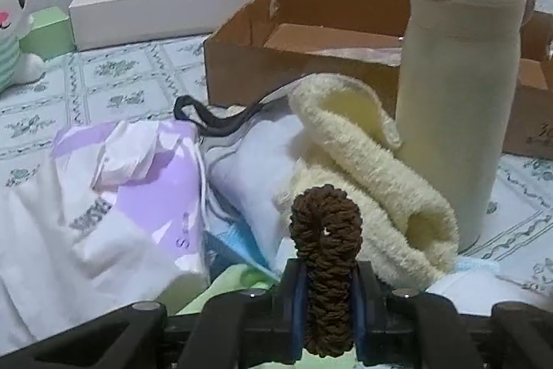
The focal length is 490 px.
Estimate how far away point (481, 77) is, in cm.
23.7
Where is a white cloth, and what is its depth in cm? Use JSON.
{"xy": [31, 255], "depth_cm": 16.5}
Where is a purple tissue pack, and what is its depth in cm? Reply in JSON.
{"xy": [149, 190], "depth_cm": 23.4}
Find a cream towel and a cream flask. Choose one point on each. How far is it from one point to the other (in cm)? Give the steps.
Cream towel: pixel (378, 170), depth ≈ 25.4 cm
Cream flask: pixel (457, 92), depth ≈ 24.2 cm
Difference in the image plane ≈ 5.6 cm
Depth difference = 25.4 − 24.2 = 1.2 cm
Total distance = √(difference in the image plane² + depth difference²) = √(5.6² + 1.2²) = 5.7 cm
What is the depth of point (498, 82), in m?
0.242
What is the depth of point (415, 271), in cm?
25.0
